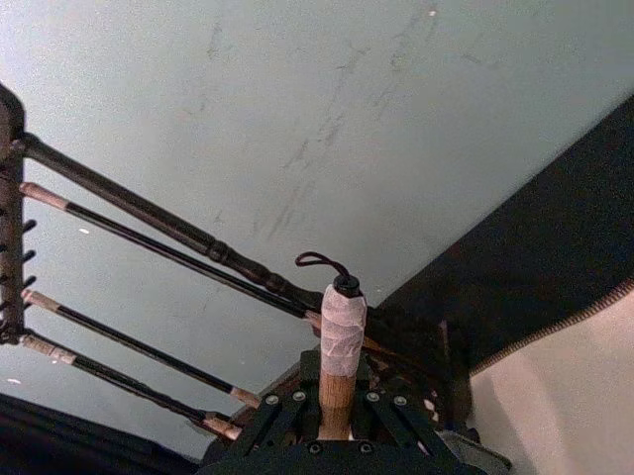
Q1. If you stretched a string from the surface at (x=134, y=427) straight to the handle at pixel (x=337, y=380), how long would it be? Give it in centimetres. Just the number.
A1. 99.0

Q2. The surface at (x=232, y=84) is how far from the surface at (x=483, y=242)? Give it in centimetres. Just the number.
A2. 26.3

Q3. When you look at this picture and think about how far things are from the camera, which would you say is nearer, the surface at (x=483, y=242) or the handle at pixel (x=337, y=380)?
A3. handle at pixel (x=337, y=380)

